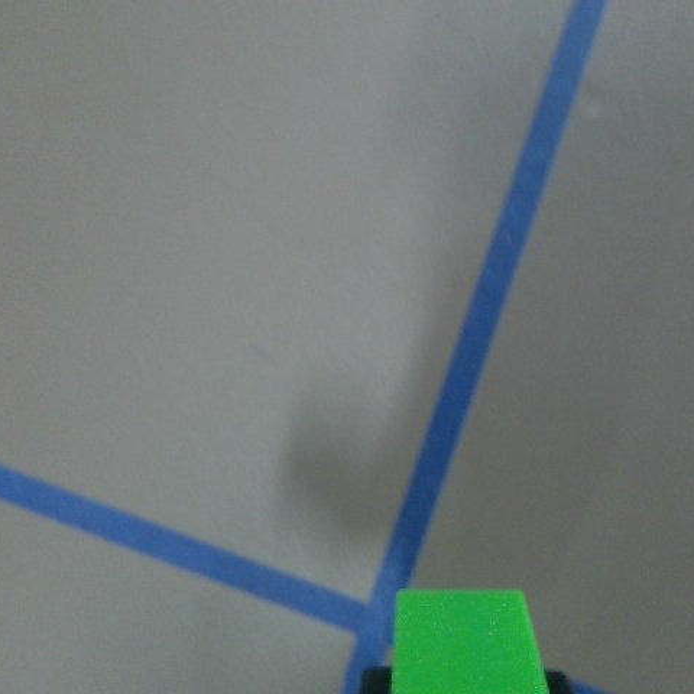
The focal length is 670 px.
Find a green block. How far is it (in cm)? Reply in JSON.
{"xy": [463, 642], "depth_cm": 13.9}
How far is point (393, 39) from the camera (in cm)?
21.1
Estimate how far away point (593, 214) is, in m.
0.210
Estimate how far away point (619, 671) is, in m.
0.211
